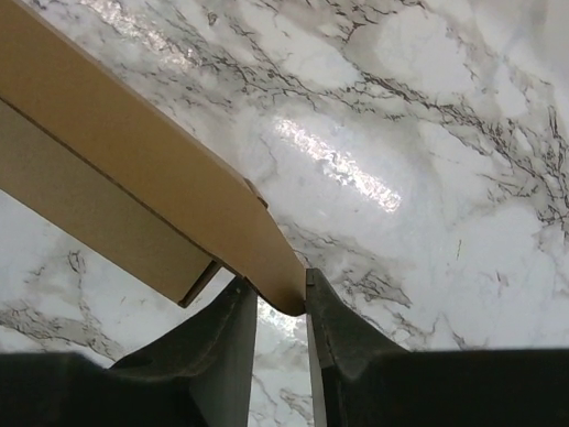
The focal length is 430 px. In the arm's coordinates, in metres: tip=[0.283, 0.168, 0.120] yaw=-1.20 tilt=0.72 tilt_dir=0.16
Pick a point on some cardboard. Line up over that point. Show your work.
Cardboard: at (36, 118)
Spot straight below the gripper: (280, 277)
Offset right in the picture ~ -0.059 m
Offset up in the picture ~ 0.051 m
Picture right, in the arm's axes = (cos(yaw), sin(yaw)) = (cos(-1.20), sin(-1.20)) = (0.362, -0.932)
Picture up, in the arm's axes = (-sin(yaw), cos(yaw)) = (0.932, 0.362)
Move = offset right * picture right + offset up * picture up = -0.059 * (0.362, -0.932) + 0.051 * (0.932, 0.362) = (0.026, 0.073) m
New position = tip + move = (0.283, 0.168) + (0.026, 0.073) = (0.309, 0.241) m
Length of the move = sqrt(0.026**2 + 0.073**2) = 0.077 m
Lined up to begin with (within 0.02 m)? 0.077 >= 0.02, so no
